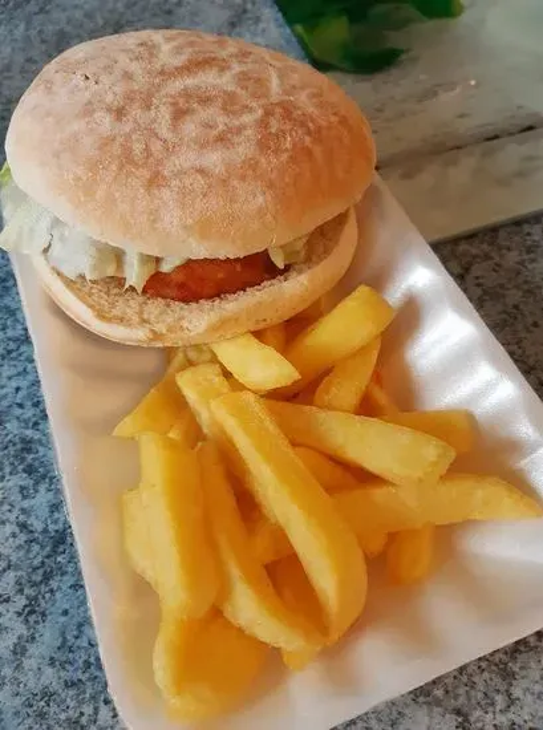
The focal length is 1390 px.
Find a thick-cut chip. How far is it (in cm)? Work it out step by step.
Pixel: (299, 509)
Endpoints: (232, 394), (357, 615)
Span in pixels = √((357 - 232)² + (615 - 394)²) = 254 px
Real span ≈ 6.5 cm
Distance = focal length · real span / span in pixels = 1390 · 6.5 / 254 = 35.6 cm
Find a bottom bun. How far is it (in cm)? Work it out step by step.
Pixel: (213, 312)
Endpoints: (72, 317), (345, 270)
Span in pixels = √((345 - 72)² + (317 - 270)²) = 277 px
Real span ≈ 8.5 cm
Distance = focal length · real span / span in pixels = 1390 · 8.5 / 277 = 42.7 cm
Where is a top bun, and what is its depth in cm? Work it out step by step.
Pixel: (189, 145)
Endpoints: (8, 132), (372, 158)
Span in pixels = √((372 - 8)² + (158 - 132)²) = 365 px
Real span ≈ 11.0 cm
Distance = focal length · real span / span in pixels = 1390 · 11.0 / 365 = 41.9 cm
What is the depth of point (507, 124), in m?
0.552
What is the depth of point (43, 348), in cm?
43.1
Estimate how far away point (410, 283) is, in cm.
44.7
